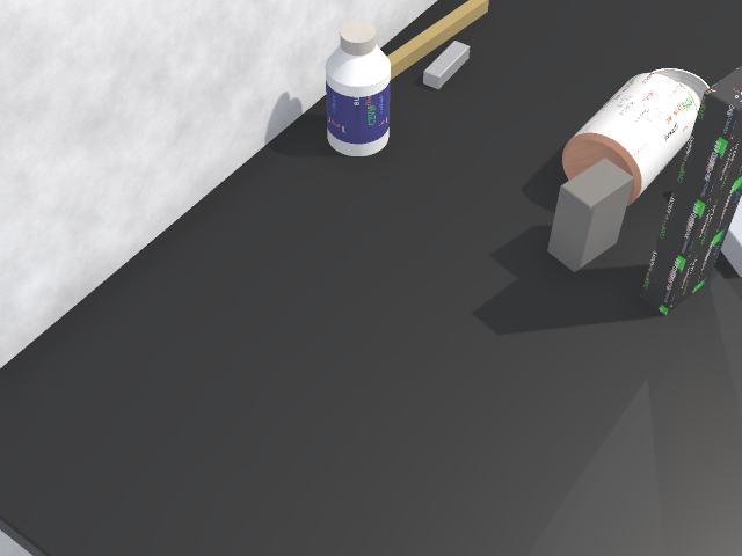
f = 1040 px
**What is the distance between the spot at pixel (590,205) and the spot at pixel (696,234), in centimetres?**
approx. 8 cm

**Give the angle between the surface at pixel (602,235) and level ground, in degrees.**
approx. 90 deg

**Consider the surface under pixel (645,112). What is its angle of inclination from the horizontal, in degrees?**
approx. 12 deg

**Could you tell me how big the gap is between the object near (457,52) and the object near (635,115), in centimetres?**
approx. 16 cm

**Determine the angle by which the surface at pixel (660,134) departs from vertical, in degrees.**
approx. 44 deg

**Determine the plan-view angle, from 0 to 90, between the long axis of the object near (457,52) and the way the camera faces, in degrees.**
approx. 33 deg

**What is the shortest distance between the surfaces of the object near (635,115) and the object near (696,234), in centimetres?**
approx. 6 cm

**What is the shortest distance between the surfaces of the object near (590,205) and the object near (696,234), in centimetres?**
approx. 5 cm

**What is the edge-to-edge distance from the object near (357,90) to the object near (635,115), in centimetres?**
approx. 16 cm

